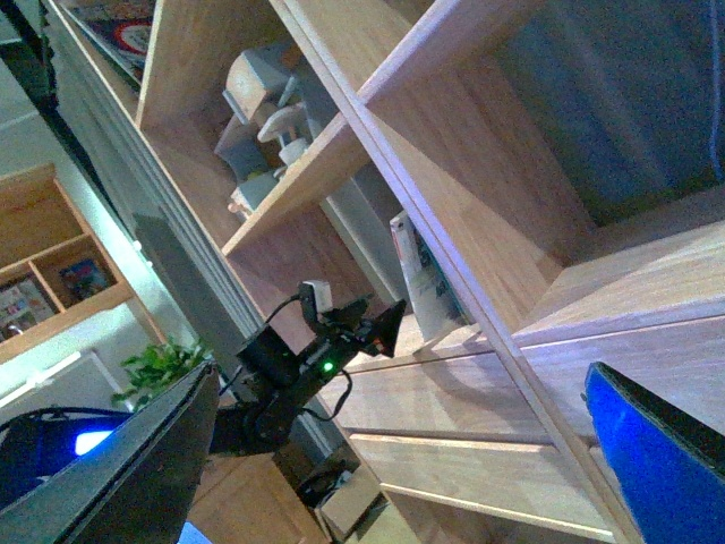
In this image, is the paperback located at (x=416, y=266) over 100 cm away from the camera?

no

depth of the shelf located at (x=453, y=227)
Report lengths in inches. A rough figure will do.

The camera is 21 in from the shelf located at (x=453, y=227).

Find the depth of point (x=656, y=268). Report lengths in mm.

Point (x=656, y=268) sits about 466 mm away.

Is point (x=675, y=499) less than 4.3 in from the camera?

yes

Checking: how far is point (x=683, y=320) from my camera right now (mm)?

Roughly 384 mm.

